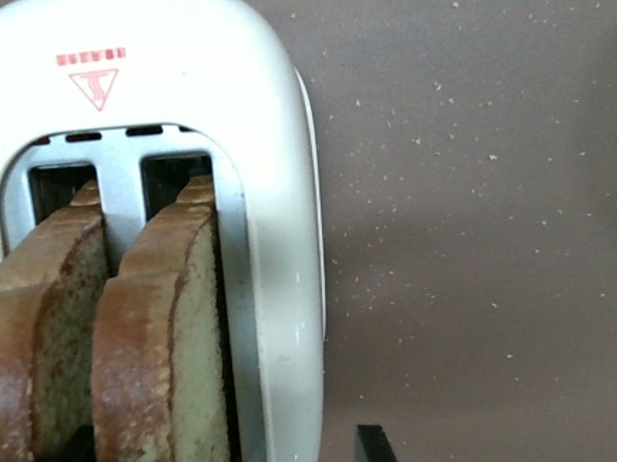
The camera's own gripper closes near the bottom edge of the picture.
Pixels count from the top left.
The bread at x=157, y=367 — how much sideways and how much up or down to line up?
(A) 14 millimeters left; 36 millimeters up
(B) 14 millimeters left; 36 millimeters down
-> (A) 14 millimeters left; 36 millimeters up
